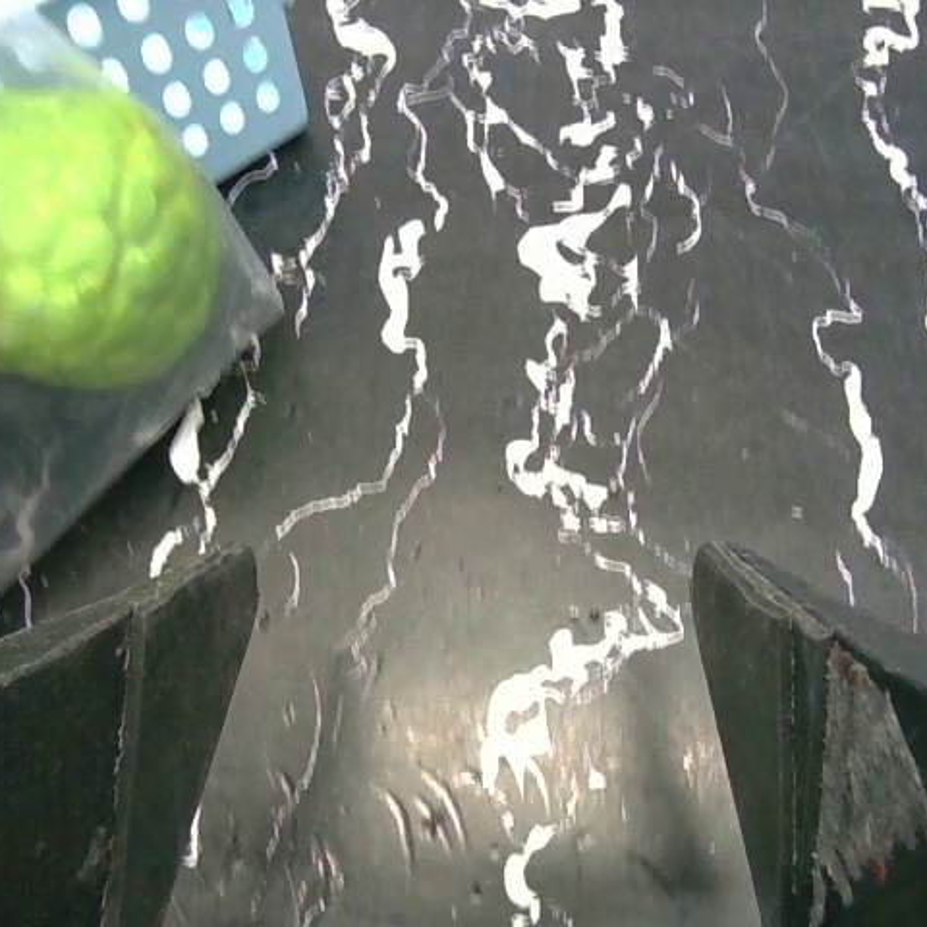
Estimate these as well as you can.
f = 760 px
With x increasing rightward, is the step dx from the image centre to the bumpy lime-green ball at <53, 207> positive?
no
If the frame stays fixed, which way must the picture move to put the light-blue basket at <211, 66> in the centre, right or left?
right
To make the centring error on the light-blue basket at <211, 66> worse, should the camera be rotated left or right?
right
